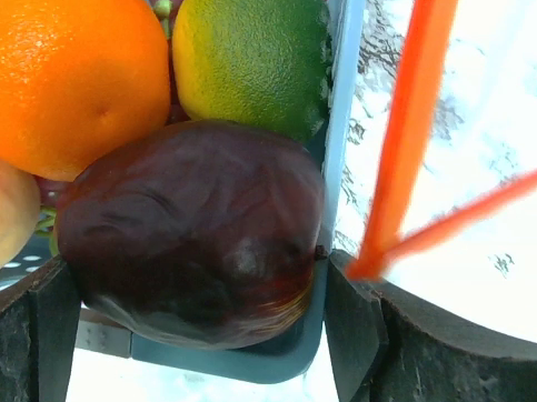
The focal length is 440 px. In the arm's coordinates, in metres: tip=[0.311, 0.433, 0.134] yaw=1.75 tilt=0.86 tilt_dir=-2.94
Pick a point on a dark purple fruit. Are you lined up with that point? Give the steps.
Dark purple fruit: at (189, 228)
Where the gripper would land if lowered vertically: (204, 256)
Gap right in the image ≈ -0.003 m
Gap up in the image ≈ 0.013 m
Image right, in the arm's axes = (cos(yaw), sin(yaw)) = (cos(1.75), sin(1.75)) = (-0.178, 0.984)
Image up, in the arm's axes = (-sin(yaw), cos(yaw)) = (-0.984, -0.178)
Move = gap right * image right + gap up * image up = -0.003 * (-0.178, 0.984) + 0.013 * (-0.984, -0.178) = (-0.012, -0.005) m
Target = tip + move = (0.311, 0.433) + (-0.012, -0.005) = (0.299, 0.428) m
Length of the move = sqrt((-0.012)^2 + (-0.005)^2) = 0.013 m
Lined up (within 0.02 m)? 0.013 < 0.02, so yes
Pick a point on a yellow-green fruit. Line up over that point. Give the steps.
Yellow-green fruit: at (250, 33)
Where the gripper would land if lowered vertically: (204, 256)
Gap right in the image ≈ 0.015 m
Gap up in the image ≈ 0.080 m
Image right, in the arm's axes = (cos(yaw), sin(yaw)) = (cos(1.75), sin(1.75)) = (-0.178, 0.984)
Image up, in the arm's axes = (-sin(yaw), cos(yaw)) = (-0.984, -0.178)
Move = gap right * image right + gap up * image up = 0.015 * (-0.178, 0.984) + 0.080 * (-0.984, -0.178) = (-0.081, 0.001) m
Target = tip + move = (0.311, 0.433) + (-0.081, 0.001) = (0.230, 0.434) m
Length of the move = sqrt((-0.081)^2 + 0.001^2) = 0.081 m
Lined up to begin with (within 0.02 m)? 0.081 >= 0.02, so no
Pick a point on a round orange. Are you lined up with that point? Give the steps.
Round orange: at (65, 46)
Where the gripper would land if lowered vertically: (204, 256)
Gap right in the image ≈ -0.044 m
Gap up in the image ≈ 0.069 m
Image right, in the arm's axes = (cos(yaw), sin(yaw)) = (cos(1.75), sin(1.75)) = (-0.178, 0.984)
Image up, in the arm's axes = (-sin(yaw), cos(yaw)) = (-0.984, -0.178)
Move = gap right * image right + gap up * image up = -0.044 * (-0.178, 0.984) + 0.069 * (-0.984, -0.178) = (-0.060, -0.056) m
Target = tip + move = (0.311, 0.433) + (-0.060, -0.056) = (0.251, 0.377) m
Length of the move = sqrt((-0.060)^2 + (-0.056)^2) = 0.082 m
Lined up (within 0.02 m)? 0.082 >= 0.02, so no
